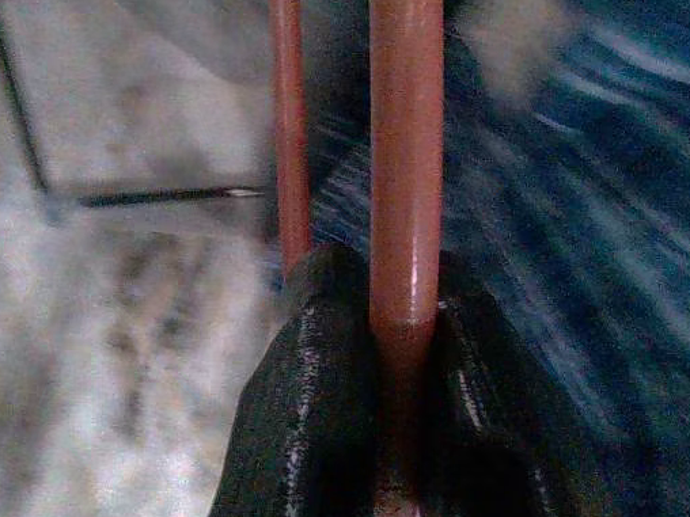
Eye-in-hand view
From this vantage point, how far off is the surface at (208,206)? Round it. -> 83 centimetres
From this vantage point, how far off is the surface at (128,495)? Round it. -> 68 centimetres
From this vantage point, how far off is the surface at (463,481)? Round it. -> 6 centimetres
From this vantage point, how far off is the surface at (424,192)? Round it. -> 7 centimetres
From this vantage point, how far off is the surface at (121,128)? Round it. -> 83 centimetres
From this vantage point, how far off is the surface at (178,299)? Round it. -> 78 centimetres
